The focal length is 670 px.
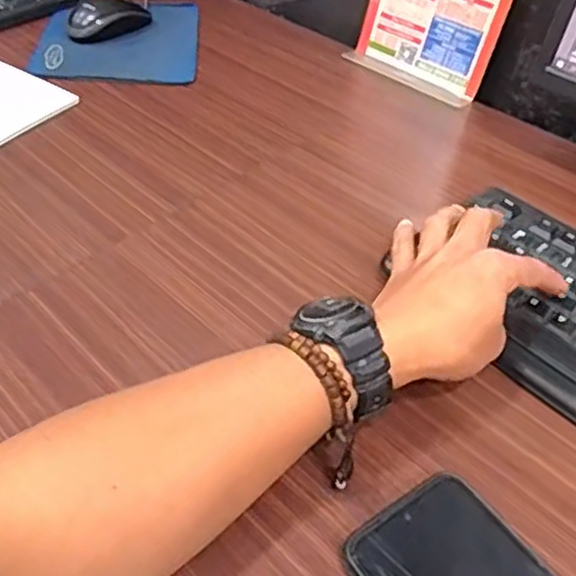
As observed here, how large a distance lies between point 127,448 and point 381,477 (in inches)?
6.13

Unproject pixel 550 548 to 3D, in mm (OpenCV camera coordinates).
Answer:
(132, 130, 386)

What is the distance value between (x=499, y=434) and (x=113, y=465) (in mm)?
239

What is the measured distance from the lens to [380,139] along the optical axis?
67.0 centimetres

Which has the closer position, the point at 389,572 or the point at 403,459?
the point at 389,572

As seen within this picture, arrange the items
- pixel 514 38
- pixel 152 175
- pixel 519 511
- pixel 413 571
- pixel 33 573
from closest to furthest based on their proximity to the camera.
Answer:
pixel 33 573, pixel 413 571, pixel 519 511, pixel 152 175, pixel 514 38

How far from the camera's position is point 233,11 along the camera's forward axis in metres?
0.84

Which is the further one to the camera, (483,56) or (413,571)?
(483,56)

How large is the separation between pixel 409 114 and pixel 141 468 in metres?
0.53

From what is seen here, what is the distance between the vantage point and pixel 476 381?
441 mm

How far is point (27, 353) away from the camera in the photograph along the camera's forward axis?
42.2 cm

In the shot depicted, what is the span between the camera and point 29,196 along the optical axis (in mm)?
549

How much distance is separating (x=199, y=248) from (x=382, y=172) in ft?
0.70

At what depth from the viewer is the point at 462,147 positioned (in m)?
0.67

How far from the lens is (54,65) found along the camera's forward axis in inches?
26.56

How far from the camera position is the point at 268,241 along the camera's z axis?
52.9cm

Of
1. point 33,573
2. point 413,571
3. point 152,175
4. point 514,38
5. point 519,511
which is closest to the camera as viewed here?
point 33,573

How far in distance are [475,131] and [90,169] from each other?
1.263 feet

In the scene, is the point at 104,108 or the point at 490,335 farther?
the point at 104,108

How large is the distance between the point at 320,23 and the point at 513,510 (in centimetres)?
63.4

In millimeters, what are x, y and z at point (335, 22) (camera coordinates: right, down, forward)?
(60, -332, 811)

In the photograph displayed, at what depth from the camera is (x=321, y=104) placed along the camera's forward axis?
70.8 cm

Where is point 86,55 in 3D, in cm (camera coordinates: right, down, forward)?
(-22.7, -26.2, 70.5)
